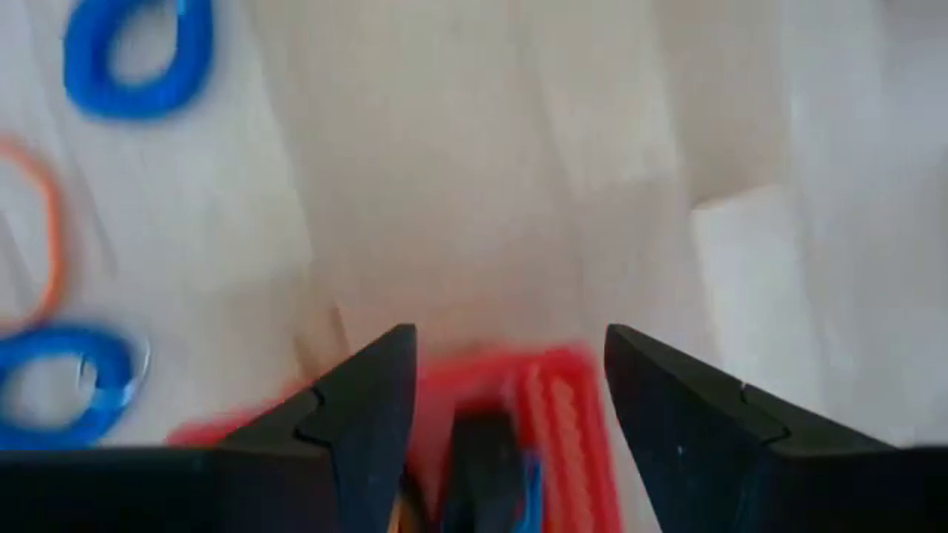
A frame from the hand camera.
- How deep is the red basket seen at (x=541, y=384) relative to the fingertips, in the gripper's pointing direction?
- Approx. 6.1 centimetres
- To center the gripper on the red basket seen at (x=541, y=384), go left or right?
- Right
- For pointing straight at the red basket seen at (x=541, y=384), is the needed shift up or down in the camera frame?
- Down
